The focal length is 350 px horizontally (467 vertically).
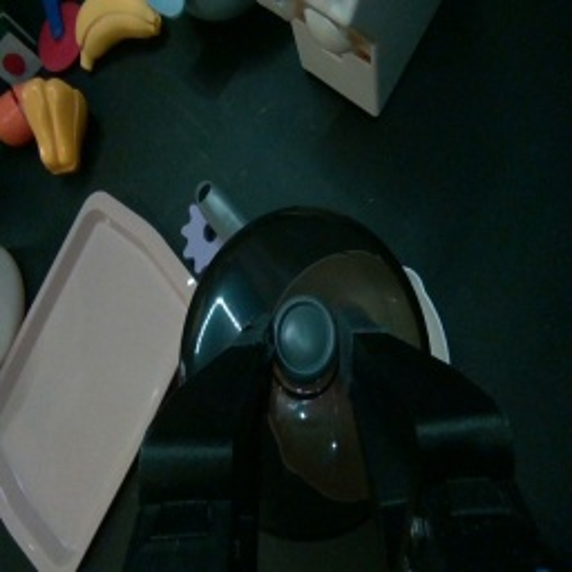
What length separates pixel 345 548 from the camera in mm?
218

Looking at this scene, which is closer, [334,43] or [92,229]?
[334,43]

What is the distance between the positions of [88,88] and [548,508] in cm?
44.4

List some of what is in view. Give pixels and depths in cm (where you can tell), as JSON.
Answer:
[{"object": "pan", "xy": [307, 336]}, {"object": "pink tray", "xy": [90, 380], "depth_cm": 29.1}]

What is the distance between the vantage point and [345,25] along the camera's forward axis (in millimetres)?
166

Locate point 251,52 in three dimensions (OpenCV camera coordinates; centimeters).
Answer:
(-3.2, -14.9, 29.8)

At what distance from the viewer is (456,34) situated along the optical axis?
0.25 metres

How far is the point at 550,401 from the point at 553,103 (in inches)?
5.69

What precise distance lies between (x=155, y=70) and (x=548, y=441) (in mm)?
371

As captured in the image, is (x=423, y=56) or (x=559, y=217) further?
(x=423, y=56)

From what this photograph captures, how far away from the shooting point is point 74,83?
347 millimetres

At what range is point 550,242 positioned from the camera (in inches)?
8.55

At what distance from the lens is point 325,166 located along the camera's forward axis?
264 millimetres

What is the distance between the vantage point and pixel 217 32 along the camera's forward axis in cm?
31.0

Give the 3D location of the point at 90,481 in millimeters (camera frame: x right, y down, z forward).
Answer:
(-157, 117, 276)

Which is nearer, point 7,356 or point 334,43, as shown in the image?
point 334,43

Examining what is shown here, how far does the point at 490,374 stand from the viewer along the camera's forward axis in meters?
0.21

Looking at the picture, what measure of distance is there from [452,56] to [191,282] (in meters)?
0.23
